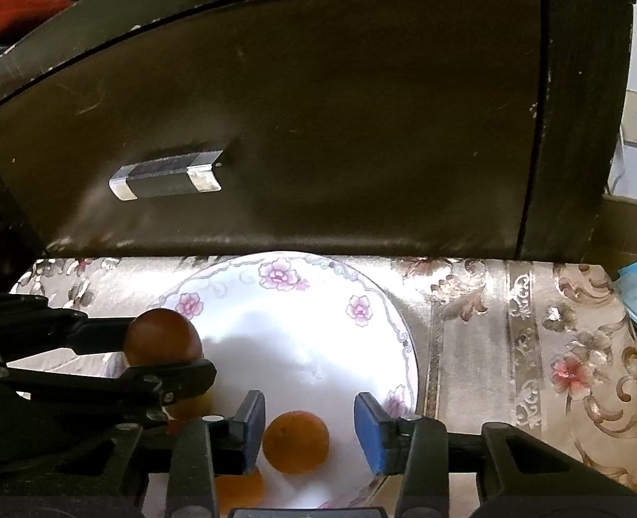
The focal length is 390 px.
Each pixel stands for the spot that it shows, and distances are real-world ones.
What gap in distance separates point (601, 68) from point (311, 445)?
0.225 m

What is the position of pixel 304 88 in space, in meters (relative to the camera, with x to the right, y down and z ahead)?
(-0.007, -0.090, 0.193)

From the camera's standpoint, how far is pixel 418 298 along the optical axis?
0.757 ft

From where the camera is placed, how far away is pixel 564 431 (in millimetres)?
154

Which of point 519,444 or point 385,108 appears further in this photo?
point 385,108

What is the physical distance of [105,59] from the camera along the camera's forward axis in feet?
0.643

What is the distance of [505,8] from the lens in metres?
0.137

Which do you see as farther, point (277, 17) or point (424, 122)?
point (424, 122)

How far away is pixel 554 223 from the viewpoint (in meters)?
0.204

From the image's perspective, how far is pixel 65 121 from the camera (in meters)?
0.236

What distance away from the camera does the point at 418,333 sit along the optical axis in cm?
21.7

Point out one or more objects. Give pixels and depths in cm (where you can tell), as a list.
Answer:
- clear handle (168, 175)
- orange fruit (296, 441): 15.8 cm
- flowered plate (393, 335): 18.5 cm

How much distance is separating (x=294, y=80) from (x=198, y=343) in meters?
0.144

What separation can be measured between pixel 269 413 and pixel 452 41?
0.207 metres

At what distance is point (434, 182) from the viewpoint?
0.213 meters

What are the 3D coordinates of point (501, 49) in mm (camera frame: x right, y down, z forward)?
(85, -100, 151)

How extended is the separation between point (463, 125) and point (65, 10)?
0.244 metres

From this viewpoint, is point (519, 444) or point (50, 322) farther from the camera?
point (50, 322)
